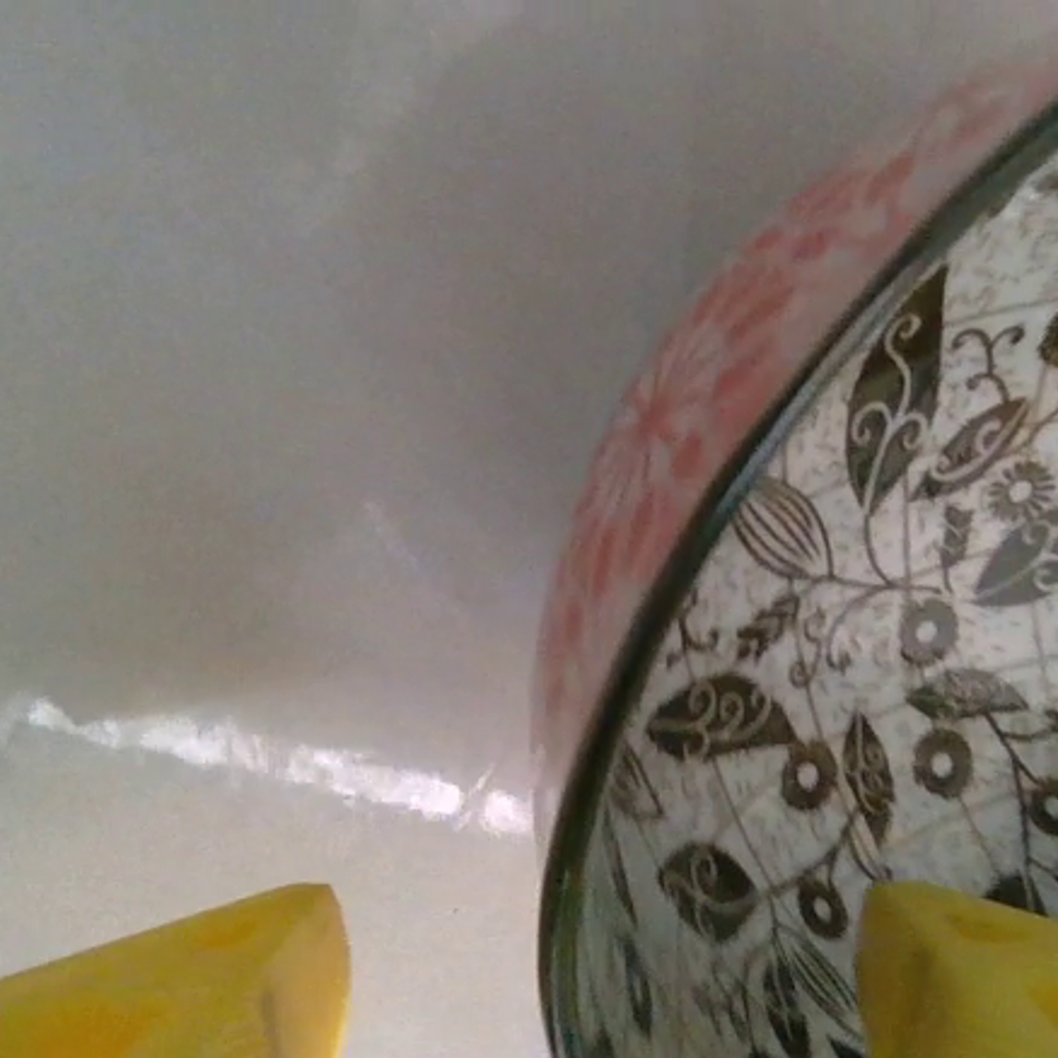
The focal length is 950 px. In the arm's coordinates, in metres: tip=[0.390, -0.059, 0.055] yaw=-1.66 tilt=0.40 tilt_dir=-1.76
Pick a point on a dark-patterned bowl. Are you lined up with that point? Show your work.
Dark-patterned bowl: pixel (957, 585)
Where the gripper would land: (601, 931)
Gap right in the picture: about 0.061 m
Gap up in the picture: about 0.014 m
Picture right, in the arm's axes = (cos(yaw), sin(yaw)) = (cos(-1.66), sin(-1.66)) = (-0.089, -0.996)
Picture up, in the arm's axes = (-sin(yaw), cos(yaw)) = (0.996, -0.089)
Move = gap right * picture right + gap up * picture up = 0.061 * (-0.089, -0.996) + 0.014 * (0.996, -0.089) = (0.009, -0.062) m
New position = tip + move = (0.390, -0.059) + (0.009, -0.062) = (0.399, -0.121) m
Distance to move = sqrt(0.009^2 + (-0.062)^2) = 0.063 m
Lined up (within 0.02 m)? 0.063 >= 0.02, so no
